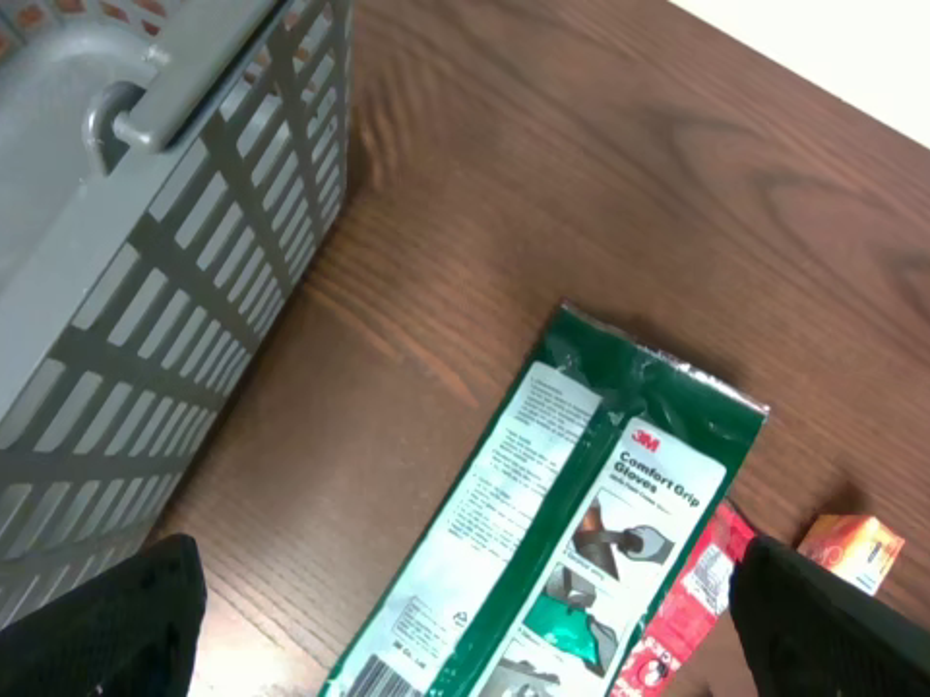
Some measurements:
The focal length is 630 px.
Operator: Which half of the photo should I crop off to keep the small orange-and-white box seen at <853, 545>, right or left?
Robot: left
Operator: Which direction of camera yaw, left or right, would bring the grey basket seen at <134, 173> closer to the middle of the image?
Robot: left
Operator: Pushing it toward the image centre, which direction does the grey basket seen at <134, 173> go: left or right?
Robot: right
